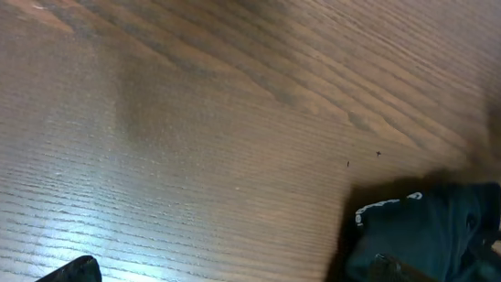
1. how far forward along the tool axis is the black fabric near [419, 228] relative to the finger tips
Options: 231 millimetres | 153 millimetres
153 millimetres
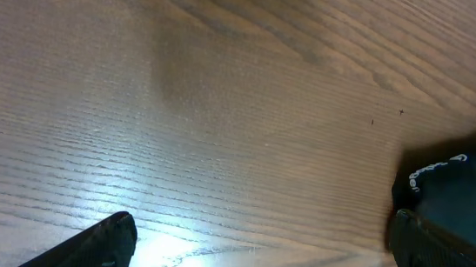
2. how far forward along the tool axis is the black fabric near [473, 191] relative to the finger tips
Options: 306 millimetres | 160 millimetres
160 millimetres
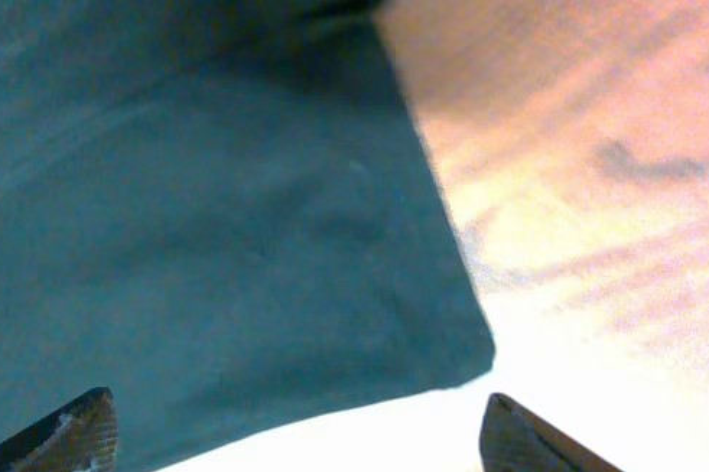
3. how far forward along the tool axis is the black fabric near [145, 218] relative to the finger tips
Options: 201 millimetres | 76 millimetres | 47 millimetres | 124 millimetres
124 millimetres
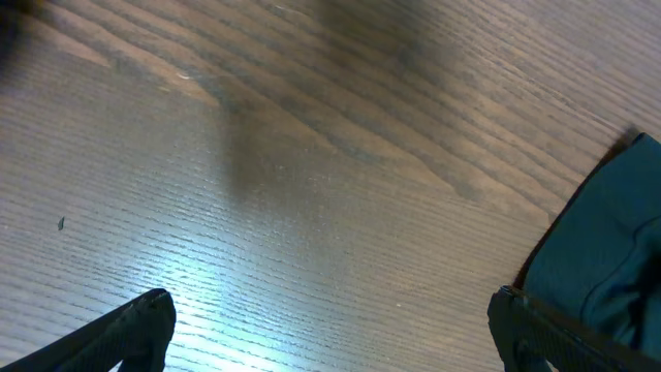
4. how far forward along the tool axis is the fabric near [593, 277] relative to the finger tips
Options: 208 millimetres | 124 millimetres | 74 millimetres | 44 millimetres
124 millimetres
